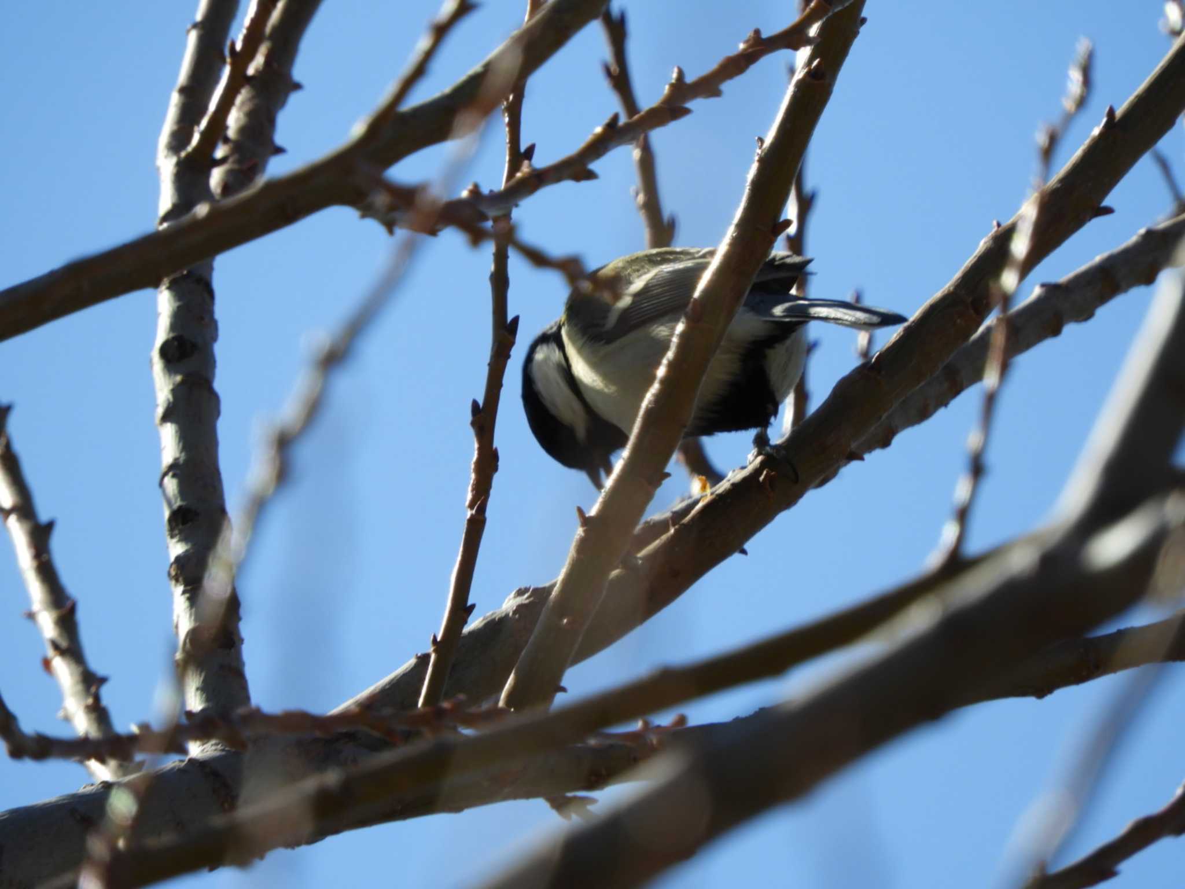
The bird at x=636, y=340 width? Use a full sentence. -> The bird at x=636, y=340 has a width of 5.5cm.
